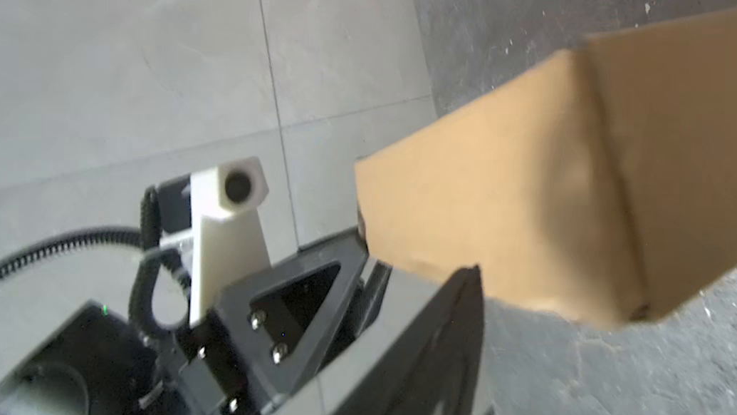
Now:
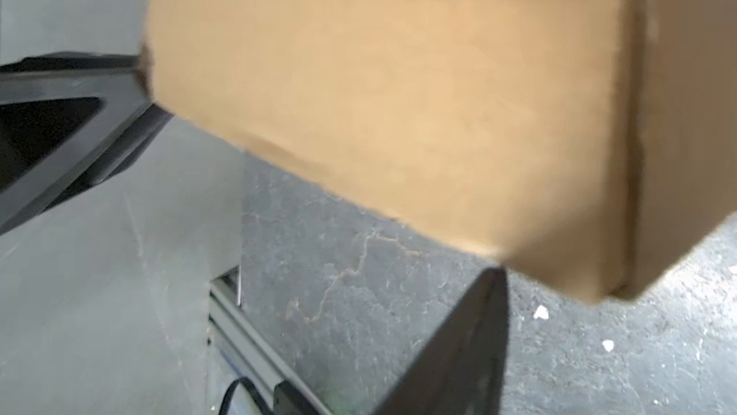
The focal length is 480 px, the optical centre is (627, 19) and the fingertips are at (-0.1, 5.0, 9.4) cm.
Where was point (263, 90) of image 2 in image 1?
[414, 220]
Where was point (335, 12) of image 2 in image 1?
[434, 143]
